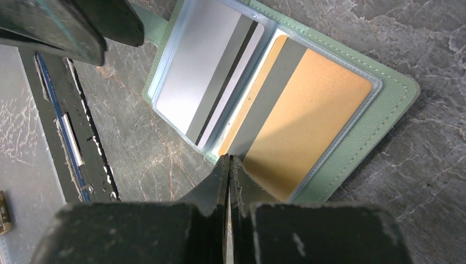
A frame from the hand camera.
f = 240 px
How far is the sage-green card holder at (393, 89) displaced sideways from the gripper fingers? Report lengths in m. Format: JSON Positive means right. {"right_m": 0.070}
